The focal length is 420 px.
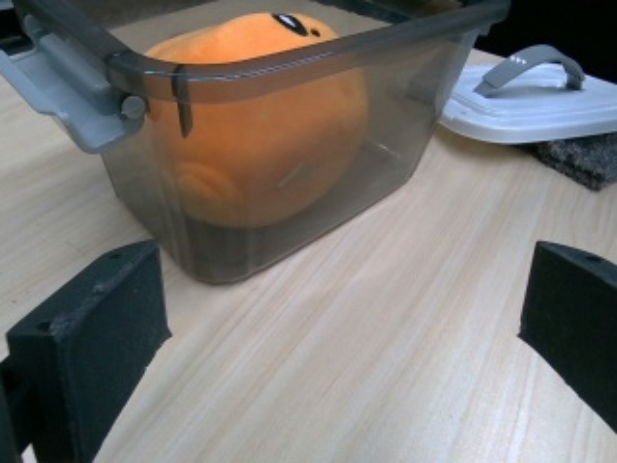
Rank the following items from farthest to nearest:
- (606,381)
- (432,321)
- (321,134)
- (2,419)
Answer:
1. (432,321)
2. (321,134)
3. (606,381)
4. (2,419)

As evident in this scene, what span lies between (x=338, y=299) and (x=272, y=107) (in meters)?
0.115

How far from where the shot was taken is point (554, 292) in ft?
0.285

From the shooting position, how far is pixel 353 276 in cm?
24.5

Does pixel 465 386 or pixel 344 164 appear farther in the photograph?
pixel 344 164

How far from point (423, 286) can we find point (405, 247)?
31 millimetres

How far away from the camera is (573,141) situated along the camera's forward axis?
0.352 m

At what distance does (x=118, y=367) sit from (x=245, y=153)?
0.367ft

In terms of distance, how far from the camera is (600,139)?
361 millimetres

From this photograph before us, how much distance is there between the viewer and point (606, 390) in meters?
0.075

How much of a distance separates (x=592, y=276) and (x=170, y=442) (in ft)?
0.538

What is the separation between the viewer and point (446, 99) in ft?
0.905

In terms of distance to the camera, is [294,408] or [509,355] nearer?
[294,408]

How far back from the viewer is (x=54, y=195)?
0.888ft

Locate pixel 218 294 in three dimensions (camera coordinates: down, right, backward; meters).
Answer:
(0.034, -0.049, -0.227)

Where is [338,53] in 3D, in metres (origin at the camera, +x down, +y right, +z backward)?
(-0.068, 0.011, -0.158)

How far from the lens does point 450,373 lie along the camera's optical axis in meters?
0.205
